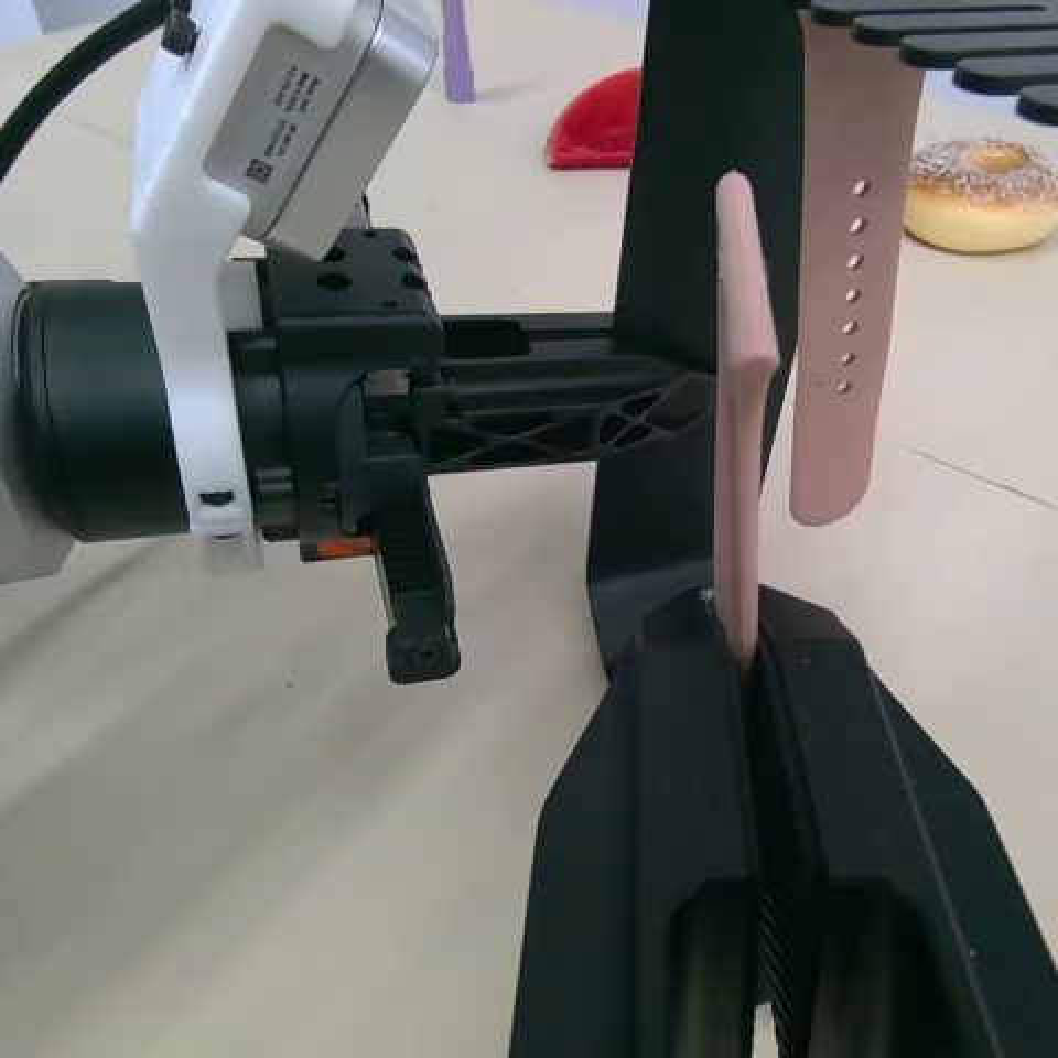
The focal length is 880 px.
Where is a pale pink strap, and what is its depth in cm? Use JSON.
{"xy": [862, 93], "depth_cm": 11.8}
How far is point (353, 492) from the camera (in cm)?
15.8
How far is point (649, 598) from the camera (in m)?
0.245
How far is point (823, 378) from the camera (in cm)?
15.9
